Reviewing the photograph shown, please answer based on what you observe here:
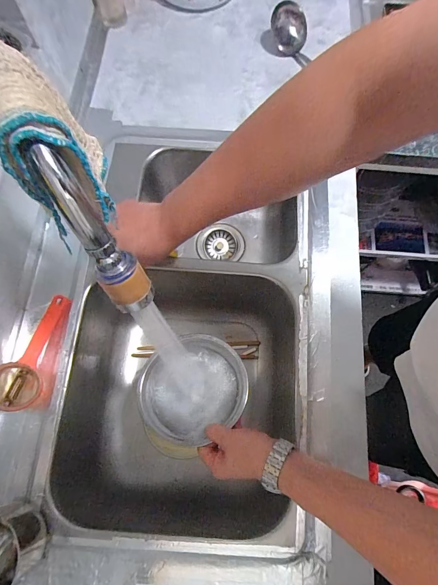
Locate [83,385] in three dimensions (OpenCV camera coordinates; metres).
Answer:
(-0.267, 0.190, 0.597)

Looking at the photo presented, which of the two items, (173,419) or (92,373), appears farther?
(92,373)

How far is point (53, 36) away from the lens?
24.29 inches

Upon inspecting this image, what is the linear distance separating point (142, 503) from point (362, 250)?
98.5 cm

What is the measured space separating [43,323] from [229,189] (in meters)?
0.381

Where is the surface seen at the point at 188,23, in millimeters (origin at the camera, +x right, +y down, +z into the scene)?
(-67, -618, 814)

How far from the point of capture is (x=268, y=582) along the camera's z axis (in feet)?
1.206

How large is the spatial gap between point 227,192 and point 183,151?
1.261 feet

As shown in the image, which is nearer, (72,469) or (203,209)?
(203,209)

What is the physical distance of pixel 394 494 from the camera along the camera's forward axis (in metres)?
0.290

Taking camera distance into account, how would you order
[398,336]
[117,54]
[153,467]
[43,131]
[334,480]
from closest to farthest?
1. [43,131]
2. [334,480]
3. [153,467]
4. [117,54]
5. [398,336]

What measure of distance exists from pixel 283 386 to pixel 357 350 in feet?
0.631

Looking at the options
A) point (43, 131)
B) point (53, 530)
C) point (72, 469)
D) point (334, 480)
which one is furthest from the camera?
point (72, 469)

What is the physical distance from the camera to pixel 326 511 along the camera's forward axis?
0.287m

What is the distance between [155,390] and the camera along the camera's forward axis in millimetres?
461

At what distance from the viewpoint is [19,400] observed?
46.2cm

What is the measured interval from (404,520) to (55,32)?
0.899 metres

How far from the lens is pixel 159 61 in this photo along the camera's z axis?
749 mm

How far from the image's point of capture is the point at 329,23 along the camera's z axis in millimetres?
800

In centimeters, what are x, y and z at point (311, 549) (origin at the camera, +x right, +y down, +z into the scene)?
(13.1, 36.6, 38.0)

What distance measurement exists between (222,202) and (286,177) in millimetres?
71

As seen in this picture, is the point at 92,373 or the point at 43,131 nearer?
the point at 43,131

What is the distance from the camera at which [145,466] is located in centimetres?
55.9
